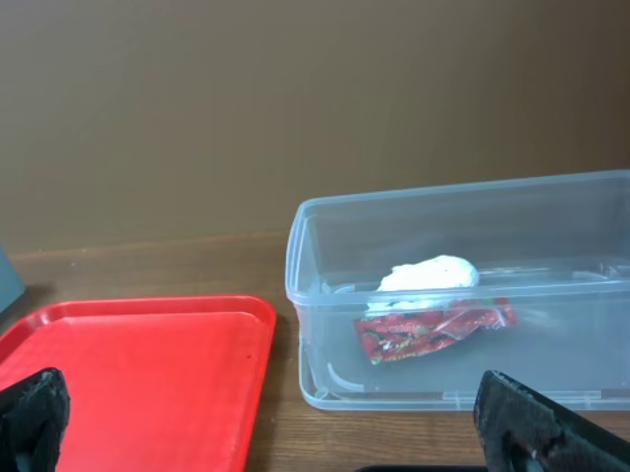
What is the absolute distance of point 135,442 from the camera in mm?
309

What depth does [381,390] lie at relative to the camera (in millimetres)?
334

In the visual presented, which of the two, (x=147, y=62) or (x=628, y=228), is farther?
(x=147, y=62)

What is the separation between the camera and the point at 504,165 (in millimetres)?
577

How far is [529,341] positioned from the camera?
0.304 meters

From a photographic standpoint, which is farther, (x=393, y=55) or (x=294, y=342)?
(x=393, y=55)

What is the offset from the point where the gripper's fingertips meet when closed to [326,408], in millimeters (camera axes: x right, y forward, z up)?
(18, 232, -97)

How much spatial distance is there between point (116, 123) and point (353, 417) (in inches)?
19.32

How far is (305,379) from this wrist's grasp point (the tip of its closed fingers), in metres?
0.269

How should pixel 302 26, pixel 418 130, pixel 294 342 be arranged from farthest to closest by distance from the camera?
1. pixel 418 130
2. pixel 302 26
3. pixel 294 342

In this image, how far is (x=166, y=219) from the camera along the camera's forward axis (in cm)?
63.4

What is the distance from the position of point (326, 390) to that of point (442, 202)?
21.7cm

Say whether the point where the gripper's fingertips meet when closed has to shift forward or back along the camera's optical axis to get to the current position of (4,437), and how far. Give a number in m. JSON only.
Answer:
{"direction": "back", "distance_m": 0.027}

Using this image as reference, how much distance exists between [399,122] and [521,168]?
0.558ft

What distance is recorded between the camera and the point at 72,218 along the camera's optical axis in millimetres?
639

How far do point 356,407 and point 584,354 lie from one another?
16.1 cm

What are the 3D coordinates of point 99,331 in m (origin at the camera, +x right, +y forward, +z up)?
(-0.235, 0.441, -0.104)

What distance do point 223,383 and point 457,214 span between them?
0.277 meters

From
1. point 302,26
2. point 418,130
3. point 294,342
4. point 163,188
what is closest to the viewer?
point 294,342

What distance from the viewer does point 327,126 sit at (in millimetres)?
562

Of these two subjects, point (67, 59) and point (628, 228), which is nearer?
point (628, 228)

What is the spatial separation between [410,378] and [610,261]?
0.259 metres

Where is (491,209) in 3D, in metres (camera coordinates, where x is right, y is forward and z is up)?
(0.171, 0.436, 0.026)

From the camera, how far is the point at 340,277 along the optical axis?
1.574 feet

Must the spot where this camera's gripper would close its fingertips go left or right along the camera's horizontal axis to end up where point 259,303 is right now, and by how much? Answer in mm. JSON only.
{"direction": "left", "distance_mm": 49}

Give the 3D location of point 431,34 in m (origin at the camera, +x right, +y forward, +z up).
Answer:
(0.134, 0.510, 0.235)

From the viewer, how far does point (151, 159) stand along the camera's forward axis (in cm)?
59.1
